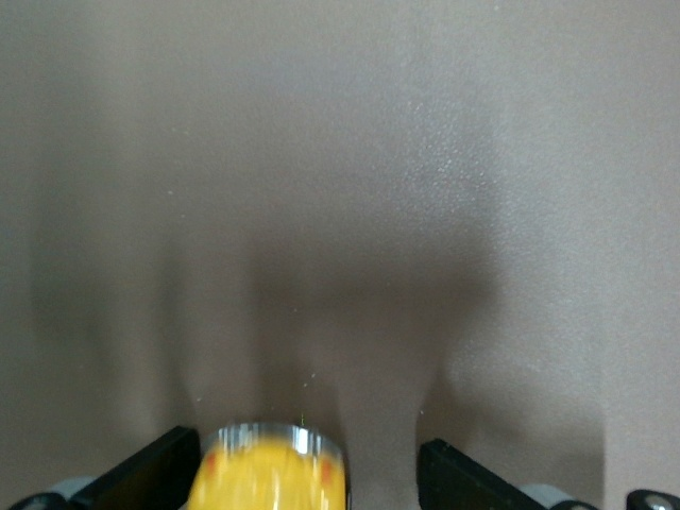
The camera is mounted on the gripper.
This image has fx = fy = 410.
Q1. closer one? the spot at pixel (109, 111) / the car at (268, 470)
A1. car at (268, 470)

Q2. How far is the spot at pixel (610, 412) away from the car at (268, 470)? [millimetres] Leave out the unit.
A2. 98

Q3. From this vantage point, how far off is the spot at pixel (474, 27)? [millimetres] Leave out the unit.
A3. 115

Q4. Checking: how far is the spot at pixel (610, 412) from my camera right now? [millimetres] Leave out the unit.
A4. 118

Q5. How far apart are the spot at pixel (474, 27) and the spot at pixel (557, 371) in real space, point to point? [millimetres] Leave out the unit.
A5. 102

